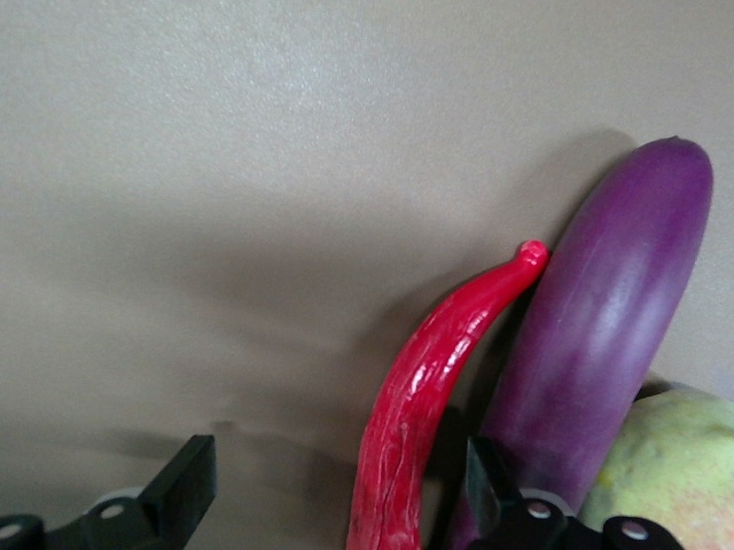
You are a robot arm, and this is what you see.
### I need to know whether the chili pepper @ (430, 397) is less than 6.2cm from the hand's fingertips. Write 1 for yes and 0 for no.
1

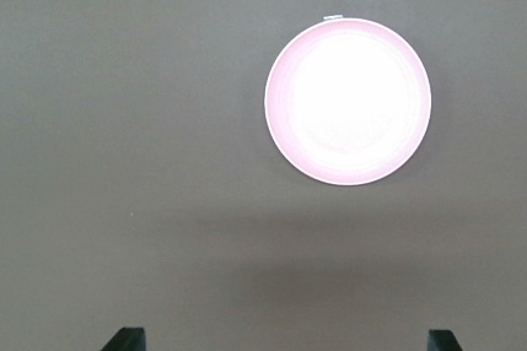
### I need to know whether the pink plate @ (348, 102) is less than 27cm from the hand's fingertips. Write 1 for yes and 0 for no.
0

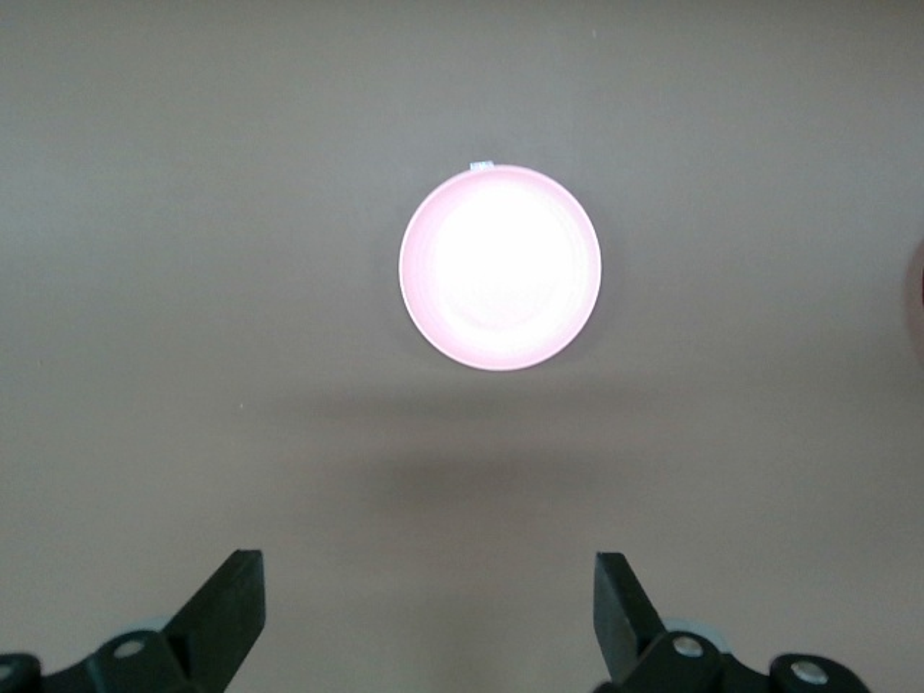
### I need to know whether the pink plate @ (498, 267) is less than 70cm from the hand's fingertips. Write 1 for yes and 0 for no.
1

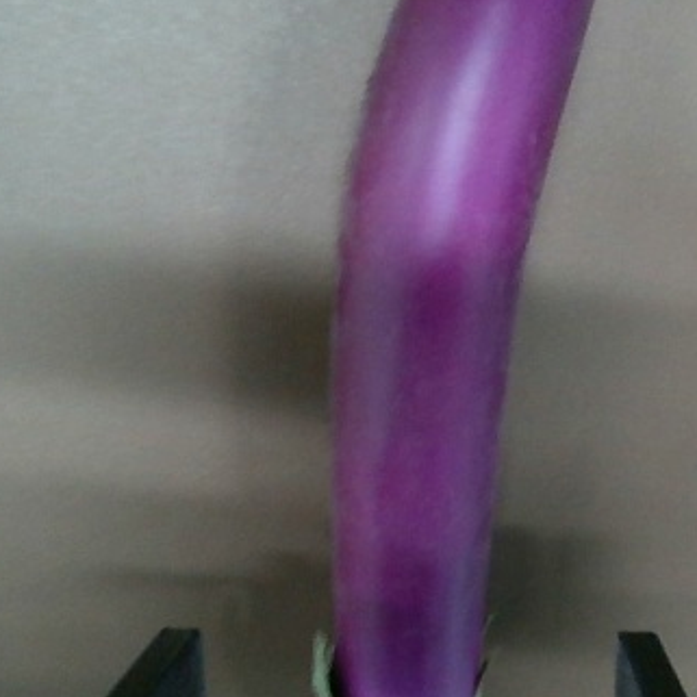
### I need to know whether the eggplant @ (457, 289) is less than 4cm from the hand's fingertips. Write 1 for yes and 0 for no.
0

